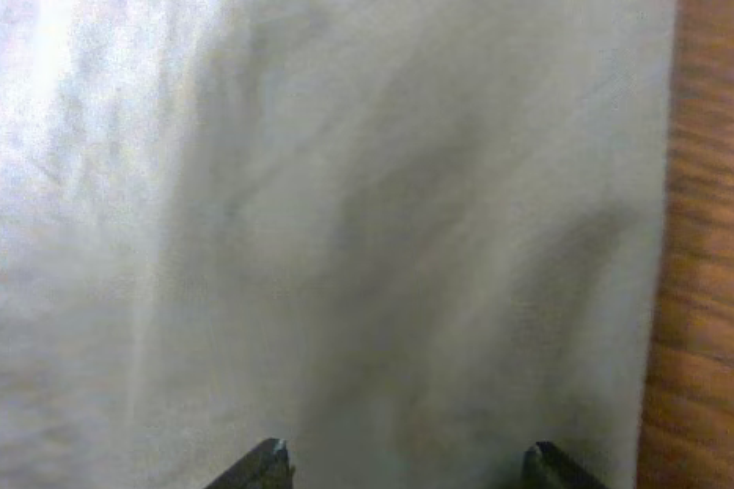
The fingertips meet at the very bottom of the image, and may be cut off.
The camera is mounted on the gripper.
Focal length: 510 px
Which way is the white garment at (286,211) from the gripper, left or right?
From what I can see, left.

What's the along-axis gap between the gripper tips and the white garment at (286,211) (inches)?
I'd say 2.1 inches.

